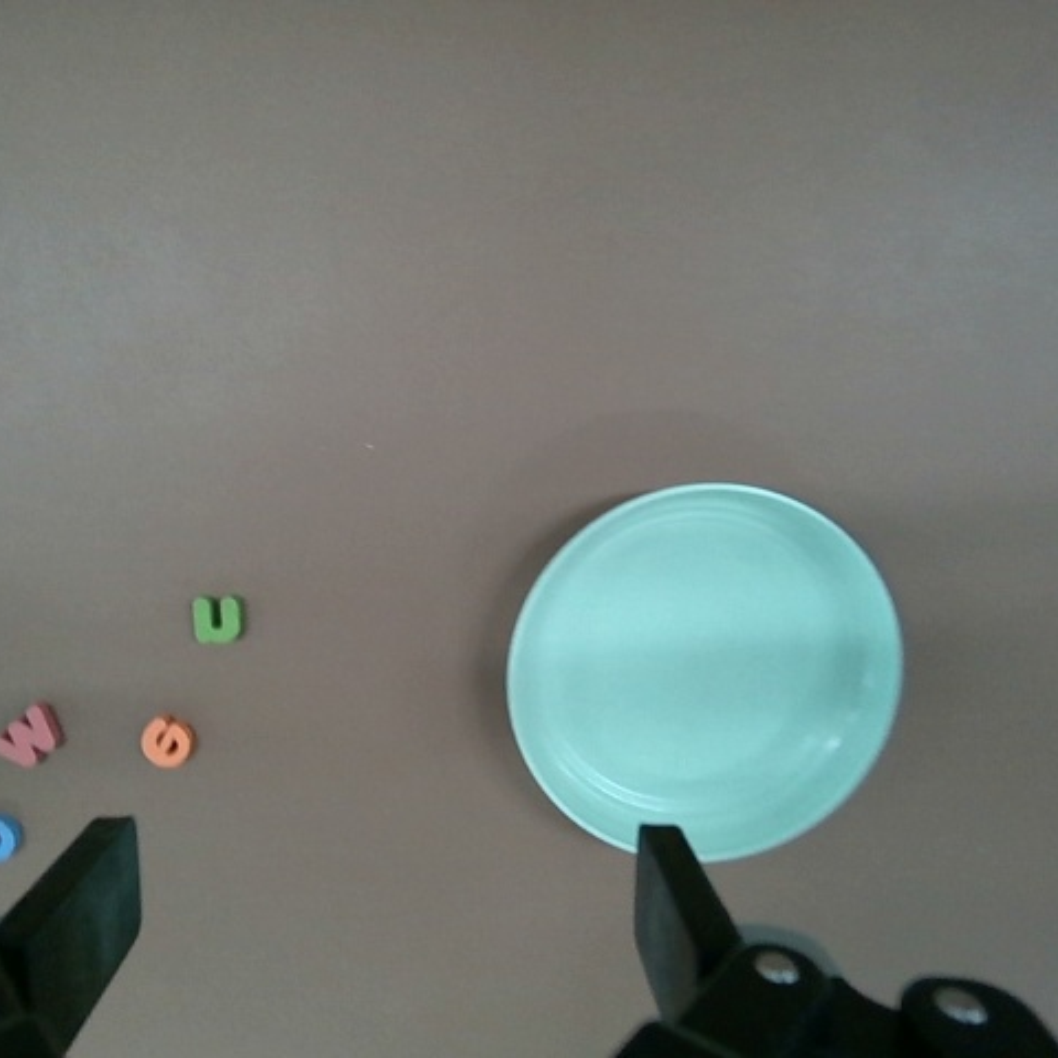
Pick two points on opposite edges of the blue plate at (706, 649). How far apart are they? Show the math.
Actual span ≈ 19.8 cm
Edges: (512, 642), (898, 697)
Span in pixels = sqrt((898 - 512)^2 + (697 - 642)^2) = 390 px
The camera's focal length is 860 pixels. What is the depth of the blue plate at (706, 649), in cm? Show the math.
Distance from the camera = focal length * actual span / span in pixels = 860 * 19.8 / 390 = 43.7 cm
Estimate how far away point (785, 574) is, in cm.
43.5
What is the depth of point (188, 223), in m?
0.41
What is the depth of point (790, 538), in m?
0.43
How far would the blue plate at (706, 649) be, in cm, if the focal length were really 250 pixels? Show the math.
Distance from the camera = focal length * actual span / span in pixels = 250 * 19.8 / 390 = 12.7 cm
